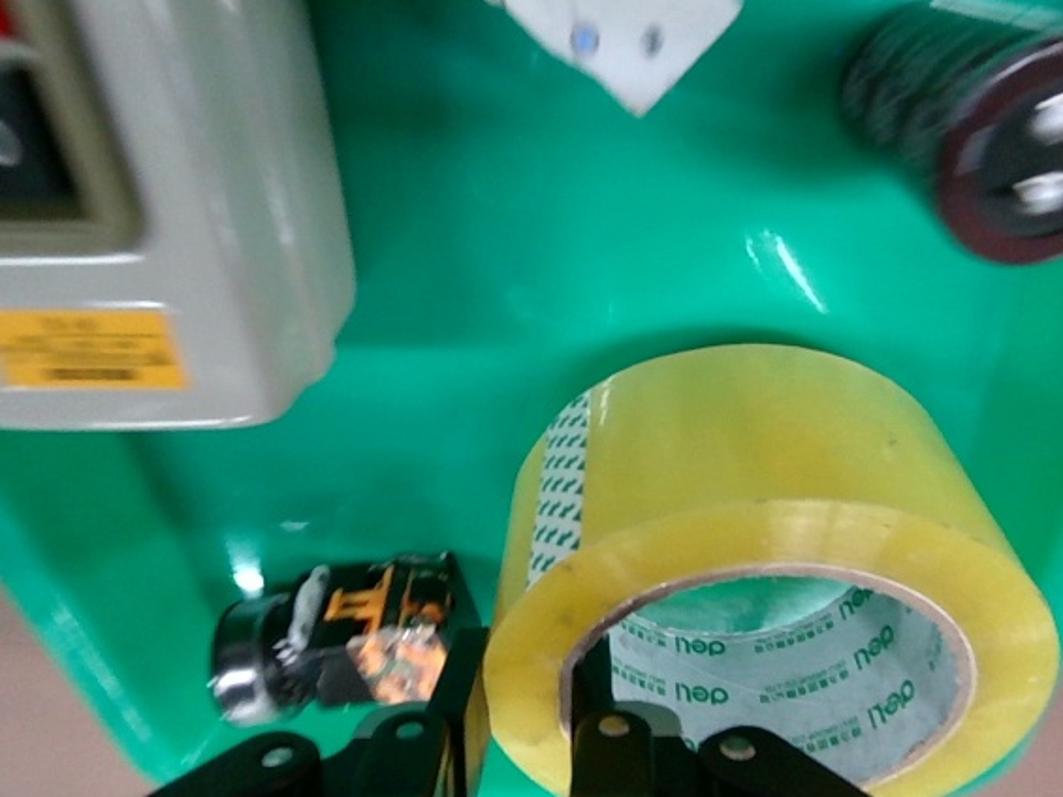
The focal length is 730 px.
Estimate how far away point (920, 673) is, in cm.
15.6
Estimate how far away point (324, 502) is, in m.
0.198
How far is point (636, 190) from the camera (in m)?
0.147
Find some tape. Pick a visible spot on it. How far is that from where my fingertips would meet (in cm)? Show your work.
Where the fingertips would meet: at (532, 670), depth ≈ 16.4 cm
Tape: at (862, 617), depth ≈ 18.0 cm
Ahead = object depth - fingertip depth = 18.0 - 16.4 = 1.6 cm
Right of the fingertips ≈ 8.1 cm
Down from the fingertips ≈ -0.7 cm
Straight-line distance = sqrt(ahead^2 + right^2 + down^2) = sqrt(1.6^2 + 8.1^2 + (-0.7)^2) = 8.3 cm
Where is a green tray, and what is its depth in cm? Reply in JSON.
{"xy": [554, 241], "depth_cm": 15.4}
